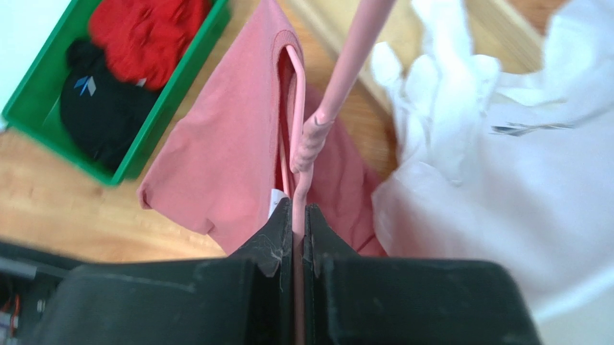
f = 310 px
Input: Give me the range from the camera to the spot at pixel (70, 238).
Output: Roughly 53.6 cm
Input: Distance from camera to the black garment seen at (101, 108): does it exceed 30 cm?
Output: Yes
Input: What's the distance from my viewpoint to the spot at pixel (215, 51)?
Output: Roughly 54.8 cm
